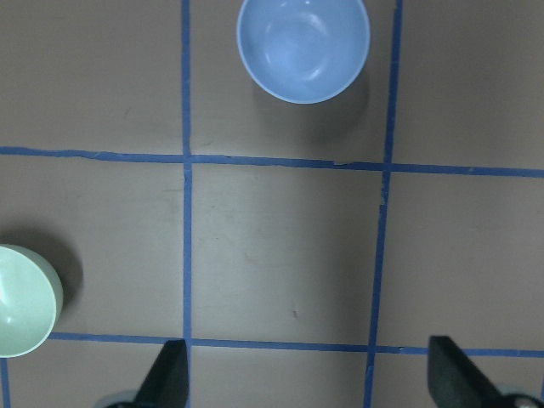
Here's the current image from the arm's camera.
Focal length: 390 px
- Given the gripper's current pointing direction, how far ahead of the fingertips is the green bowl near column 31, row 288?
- Approximately 315 mm.
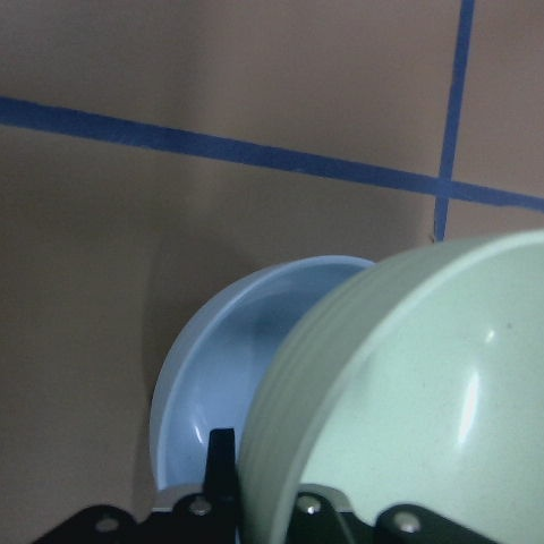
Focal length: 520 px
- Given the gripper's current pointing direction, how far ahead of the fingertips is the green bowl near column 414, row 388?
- Approximately 19 mm.
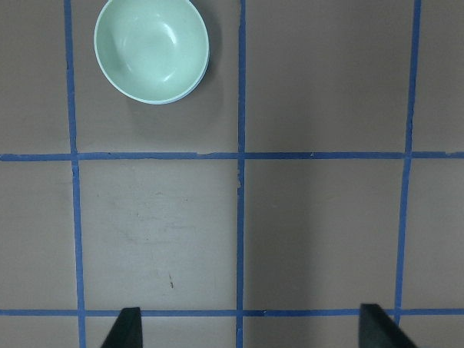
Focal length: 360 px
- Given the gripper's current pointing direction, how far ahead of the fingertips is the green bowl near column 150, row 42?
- Approximately 349 mm.
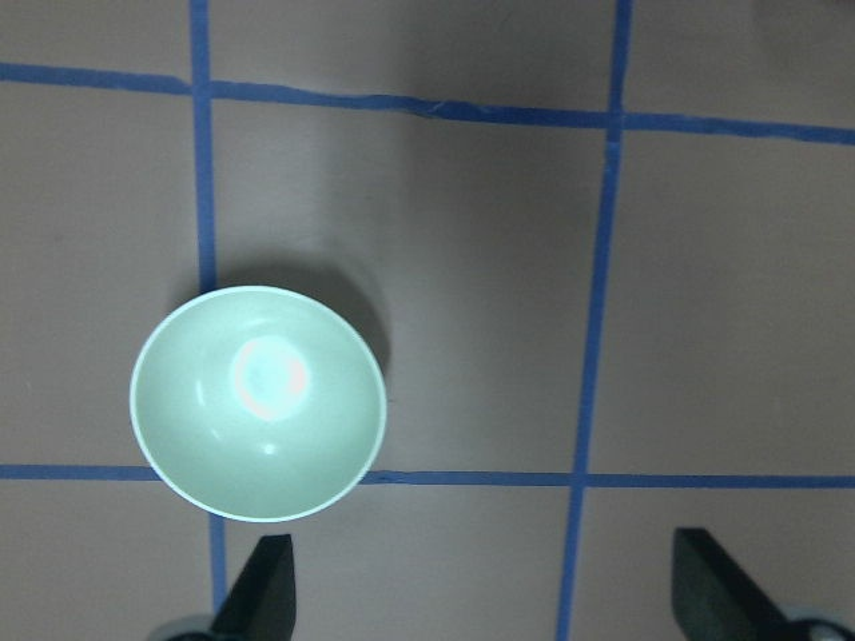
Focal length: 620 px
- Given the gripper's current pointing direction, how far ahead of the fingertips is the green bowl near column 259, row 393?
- Approximately 199 mm.
